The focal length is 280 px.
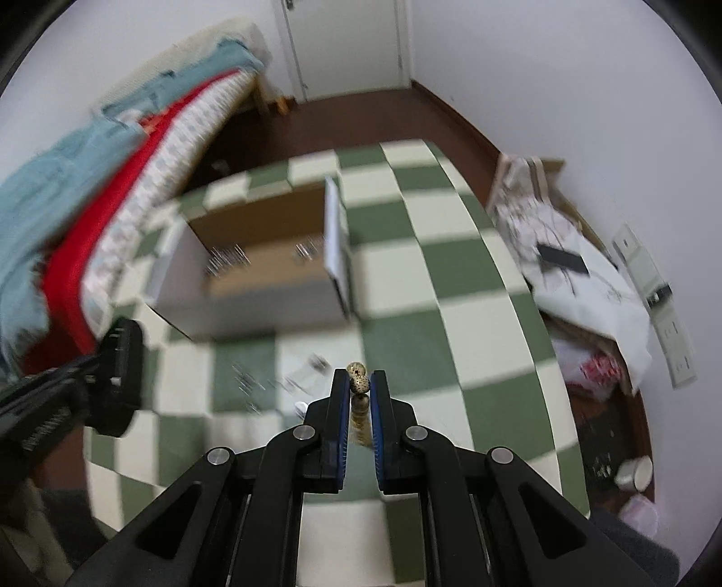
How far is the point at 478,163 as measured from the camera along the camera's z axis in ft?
3.502

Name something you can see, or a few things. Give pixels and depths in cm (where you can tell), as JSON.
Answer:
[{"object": "phone", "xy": [564, 260], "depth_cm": 52.0}, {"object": "wooden bead bracelet", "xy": [360, 385]}]

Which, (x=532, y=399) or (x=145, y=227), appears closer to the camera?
(x=532, y=399)

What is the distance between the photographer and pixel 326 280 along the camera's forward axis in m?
0.192

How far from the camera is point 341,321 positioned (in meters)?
0.247

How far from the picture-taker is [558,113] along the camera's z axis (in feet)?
1.758

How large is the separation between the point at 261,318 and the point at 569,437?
290 mm

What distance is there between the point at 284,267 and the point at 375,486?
8.91 inches

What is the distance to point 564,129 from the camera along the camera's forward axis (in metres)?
0.545

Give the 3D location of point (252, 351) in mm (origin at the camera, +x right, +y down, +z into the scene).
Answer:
(-98, 42, 242)

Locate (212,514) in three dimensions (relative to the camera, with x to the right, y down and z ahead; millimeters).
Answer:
(-31, 44, 41)

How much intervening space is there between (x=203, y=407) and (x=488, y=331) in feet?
0.880

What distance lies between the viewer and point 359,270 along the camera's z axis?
0.274 metres

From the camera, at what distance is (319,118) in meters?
1.479

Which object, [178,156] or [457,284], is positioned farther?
[178,156]

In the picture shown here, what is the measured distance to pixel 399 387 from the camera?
0.698 feet

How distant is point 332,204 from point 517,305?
0.194m

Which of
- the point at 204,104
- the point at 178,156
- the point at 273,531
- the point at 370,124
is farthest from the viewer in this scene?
the point at 370,124
